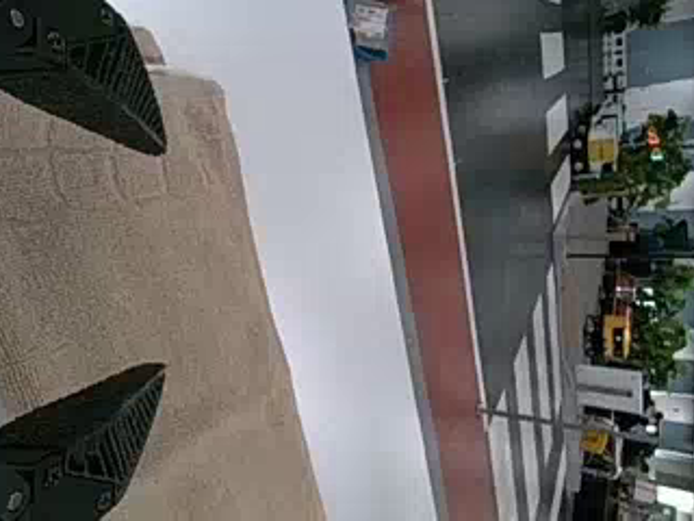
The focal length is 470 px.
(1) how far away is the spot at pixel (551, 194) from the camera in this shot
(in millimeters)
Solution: 6394 millimeters.
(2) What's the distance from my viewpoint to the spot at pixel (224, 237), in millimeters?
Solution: 325 millimeters.
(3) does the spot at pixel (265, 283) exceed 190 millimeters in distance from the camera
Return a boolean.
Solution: True
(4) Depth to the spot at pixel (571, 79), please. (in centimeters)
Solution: 800.0 centimeters.
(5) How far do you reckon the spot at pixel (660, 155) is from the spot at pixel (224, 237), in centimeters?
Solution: 937.0 centimeters.
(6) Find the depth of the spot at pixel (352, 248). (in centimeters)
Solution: 46.9 centimeters.
